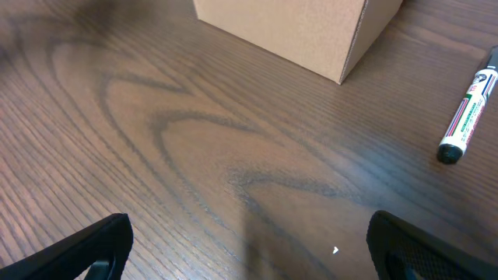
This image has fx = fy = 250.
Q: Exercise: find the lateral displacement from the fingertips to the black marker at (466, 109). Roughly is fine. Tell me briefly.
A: That's 0.17 m to the right.
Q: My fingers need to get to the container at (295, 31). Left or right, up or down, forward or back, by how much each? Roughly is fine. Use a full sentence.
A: Head 0.04 m to the right, 0.07 m up and 0.17 m forward.
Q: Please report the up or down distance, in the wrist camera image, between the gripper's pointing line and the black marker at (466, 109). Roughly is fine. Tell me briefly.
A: It's 0.01 m up.
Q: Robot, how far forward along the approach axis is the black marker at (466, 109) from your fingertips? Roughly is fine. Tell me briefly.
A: 0.12 m along the approach axis.
